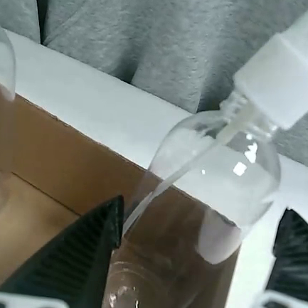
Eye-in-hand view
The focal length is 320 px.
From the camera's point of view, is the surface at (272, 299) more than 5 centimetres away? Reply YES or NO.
YES.
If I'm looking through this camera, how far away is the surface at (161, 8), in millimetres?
330 millimetres.
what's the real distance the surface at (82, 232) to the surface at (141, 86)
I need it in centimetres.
30.8 centimetres.
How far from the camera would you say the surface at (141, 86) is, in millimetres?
395 millimetres.
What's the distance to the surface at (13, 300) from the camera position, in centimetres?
7.4 centimetres.
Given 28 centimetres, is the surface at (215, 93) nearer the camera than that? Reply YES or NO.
NO.
